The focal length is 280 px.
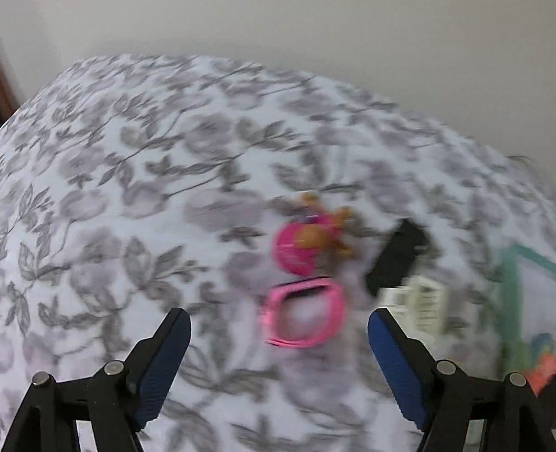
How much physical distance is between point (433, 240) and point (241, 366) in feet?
0.71

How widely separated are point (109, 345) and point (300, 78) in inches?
16.45

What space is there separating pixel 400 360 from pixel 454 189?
0.948 feet

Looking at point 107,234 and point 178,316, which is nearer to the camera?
point 178,316

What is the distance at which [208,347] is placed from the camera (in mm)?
187

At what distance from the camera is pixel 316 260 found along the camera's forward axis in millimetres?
200

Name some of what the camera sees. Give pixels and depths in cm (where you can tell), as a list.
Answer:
- cream clip (423, 299): 19.3 cm
- pink ring (305, 311)
- black clip (400, 254): 21.0 cm
- floral cloth (107, 183): 26.2 cm

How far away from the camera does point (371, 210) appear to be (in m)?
0.26

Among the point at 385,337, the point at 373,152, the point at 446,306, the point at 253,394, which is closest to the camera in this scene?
the point at 385,337

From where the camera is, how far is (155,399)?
67 millimetres

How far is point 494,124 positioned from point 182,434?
589 millimetres

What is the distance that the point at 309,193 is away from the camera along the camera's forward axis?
9.77 inches

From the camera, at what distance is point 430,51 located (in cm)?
31.5

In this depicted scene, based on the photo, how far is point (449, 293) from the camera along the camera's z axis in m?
0.22

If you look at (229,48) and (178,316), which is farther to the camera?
(229,48)

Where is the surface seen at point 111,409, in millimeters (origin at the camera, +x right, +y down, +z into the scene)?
(-43, 46, 50)

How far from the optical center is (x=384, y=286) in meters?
0.21

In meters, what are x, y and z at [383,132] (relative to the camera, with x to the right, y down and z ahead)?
(0.136, -0.123, 0.328)
